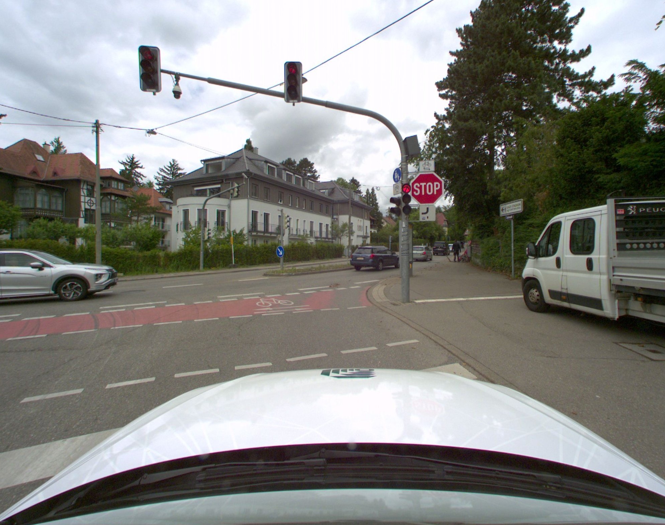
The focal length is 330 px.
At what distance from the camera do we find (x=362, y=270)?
20.1 m

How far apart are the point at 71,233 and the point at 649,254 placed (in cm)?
4008

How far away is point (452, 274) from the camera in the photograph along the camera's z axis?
49.6 ft

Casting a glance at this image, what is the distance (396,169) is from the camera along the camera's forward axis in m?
9.18

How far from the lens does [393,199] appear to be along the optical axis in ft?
29.4

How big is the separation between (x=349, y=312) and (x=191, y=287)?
8336 millimetres

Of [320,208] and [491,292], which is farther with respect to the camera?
[320,208]

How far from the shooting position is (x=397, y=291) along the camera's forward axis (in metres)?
10.9

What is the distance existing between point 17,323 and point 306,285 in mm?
8034

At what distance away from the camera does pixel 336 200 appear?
54138 millimetres

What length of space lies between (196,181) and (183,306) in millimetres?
34156

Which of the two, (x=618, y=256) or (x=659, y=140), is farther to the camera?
(x=659, y=140)

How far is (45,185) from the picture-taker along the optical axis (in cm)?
4025

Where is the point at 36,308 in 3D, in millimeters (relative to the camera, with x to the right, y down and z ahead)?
(-8026, 1205, 9203)

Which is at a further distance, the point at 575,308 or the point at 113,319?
the point at 113,319

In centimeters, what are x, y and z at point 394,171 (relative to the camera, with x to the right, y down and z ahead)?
(181, -262, 924)

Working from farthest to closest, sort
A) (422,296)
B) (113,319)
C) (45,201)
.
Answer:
(45,201)
(422,296)
(113,319)

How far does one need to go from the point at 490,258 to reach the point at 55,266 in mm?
17838

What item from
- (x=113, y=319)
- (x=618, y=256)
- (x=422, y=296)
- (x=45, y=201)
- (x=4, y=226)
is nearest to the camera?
(x=618, y=256)

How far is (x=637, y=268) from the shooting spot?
443 centimetres

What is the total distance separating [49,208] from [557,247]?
53157 millimetres

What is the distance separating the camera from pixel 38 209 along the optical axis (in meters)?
40.1

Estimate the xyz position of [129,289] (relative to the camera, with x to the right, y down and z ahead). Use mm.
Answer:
(-8065, 1032, 13365)
